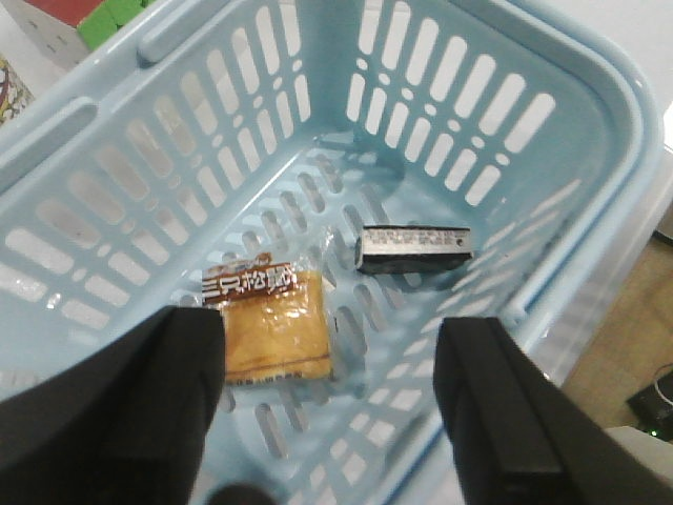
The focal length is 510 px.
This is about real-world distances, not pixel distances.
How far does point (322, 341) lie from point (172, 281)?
0.132m

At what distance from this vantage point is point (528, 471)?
7.1cm

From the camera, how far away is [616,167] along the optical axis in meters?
0.218

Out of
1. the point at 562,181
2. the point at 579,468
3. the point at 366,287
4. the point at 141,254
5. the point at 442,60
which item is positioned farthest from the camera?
the point at 366,287

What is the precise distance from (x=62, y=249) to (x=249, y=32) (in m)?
0.156

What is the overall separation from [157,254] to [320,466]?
17.5 centimetres

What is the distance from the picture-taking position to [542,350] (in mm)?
381

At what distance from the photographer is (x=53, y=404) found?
73mm

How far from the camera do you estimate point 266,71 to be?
12.85 inches

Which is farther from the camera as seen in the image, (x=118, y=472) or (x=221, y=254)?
(x=221, y=254)

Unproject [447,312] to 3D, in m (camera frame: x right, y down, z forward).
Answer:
(0.068, 0.051, 0.317)

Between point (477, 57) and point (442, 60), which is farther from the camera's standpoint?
point (442, 60)

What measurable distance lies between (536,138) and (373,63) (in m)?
0.118

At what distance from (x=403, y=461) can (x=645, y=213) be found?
0.344 meters

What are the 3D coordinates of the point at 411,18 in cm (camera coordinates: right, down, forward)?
(4.1, -11.7, 28.9)

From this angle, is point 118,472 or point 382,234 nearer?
point 118,472

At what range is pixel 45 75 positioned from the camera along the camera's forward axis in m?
0.448

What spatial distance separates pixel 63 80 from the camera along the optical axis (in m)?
0.232

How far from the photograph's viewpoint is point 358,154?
424mm

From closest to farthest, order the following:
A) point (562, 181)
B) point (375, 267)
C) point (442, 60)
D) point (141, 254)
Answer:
point (562, 181) < point (442, 60) < point (141, 254) < point (375, 267)

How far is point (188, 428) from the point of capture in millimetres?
85

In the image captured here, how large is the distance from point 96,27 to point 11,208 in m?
0.194

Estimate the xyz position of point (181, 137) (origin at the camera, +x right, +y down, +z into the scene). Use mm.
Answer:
(-90, -53, 300)
